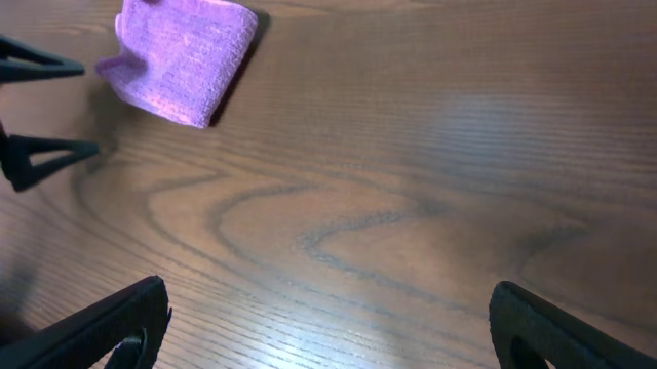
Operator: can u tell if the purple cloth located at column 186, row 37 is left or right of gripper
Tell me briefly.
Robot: Easy: left.
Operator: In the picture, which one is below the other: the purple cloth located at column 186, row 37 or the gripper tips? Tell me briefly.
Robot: In the picture, the gripper tips are below the purple cloth located at column 186, row 37.
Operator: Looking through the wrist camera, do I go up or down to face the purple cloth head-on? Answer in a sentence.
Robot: Head up to aim at the purple cloth.
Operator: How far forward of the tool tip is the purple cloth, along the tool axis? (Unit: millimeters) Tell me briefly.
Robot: Close to 293 mm.
